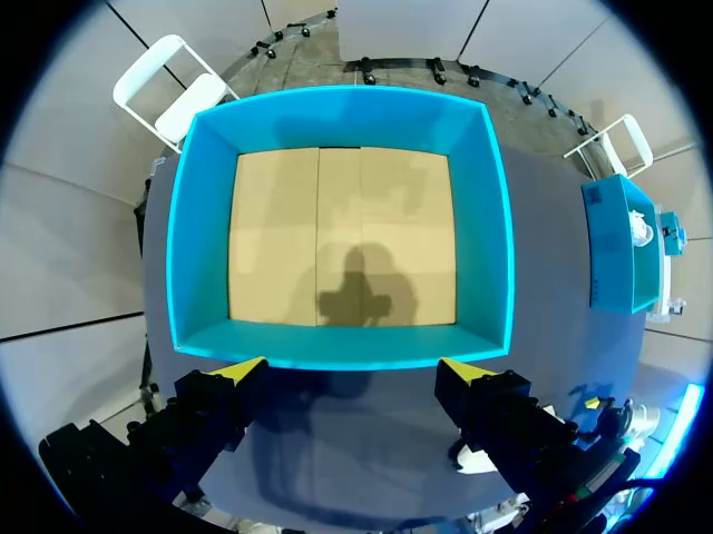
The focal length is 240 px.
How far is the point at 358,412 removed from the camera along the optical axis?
34.4cm

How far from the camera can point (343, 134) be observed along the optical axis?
11.87 inches

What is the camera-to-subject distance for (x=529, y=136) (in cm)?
113.6

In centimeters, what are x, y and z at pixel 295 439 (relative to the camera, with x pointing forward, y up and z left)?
(34.3, -30.7, 10.7)

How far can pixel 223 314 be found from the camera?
12.75 inches

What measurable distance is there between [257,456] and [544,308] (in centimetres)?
64.5

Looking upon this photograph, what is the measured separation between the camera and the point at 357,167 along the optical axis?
0.339m

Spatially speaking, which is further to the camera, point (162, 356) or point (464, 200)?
point (162, 356)

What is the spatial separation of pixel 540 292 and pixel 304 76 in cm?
167.3

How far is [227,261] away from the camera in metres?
0.337

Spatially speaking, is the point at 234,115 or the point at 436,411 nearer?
the point at 234,115

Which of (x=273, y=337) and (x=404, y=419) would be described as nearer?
(x=273, y=337)

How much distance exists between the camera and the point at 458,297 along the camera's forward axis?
335 mm

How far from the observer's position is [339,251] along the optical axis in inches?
13.37

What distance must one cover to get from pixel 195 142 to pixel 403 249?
1.078ft

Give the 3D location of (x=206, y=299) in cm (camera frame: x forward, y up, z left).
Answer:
(27.7, -3.7, 20.2)

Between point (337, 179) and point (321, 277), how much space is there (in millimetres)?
150

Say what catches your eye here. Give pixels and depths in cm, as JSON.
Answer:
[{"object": "shoebox", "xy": [345, 111], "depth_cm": 24.7}]
